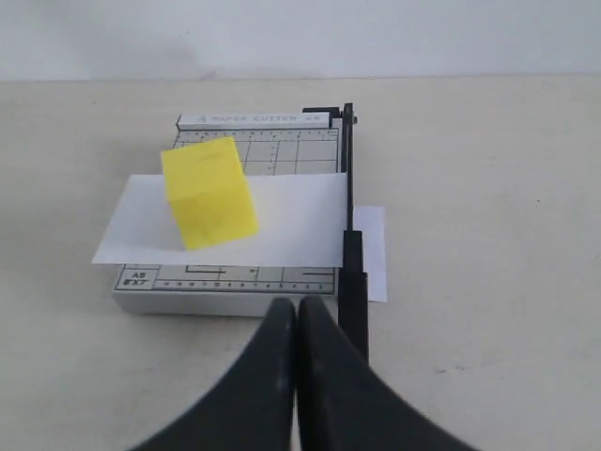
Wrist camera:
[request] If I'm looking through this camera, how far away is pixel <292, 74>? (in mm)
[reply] 611
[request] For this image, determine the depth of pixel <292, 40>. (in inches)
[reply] 22.6
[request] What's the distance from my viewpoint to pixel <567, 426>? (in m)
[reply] 0.303
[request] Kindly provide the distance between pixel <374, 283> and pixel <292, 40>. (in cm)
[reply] 33.4
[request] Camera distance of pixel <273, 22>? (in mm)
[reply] 558
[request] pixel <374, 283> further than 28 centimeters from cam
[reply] yep
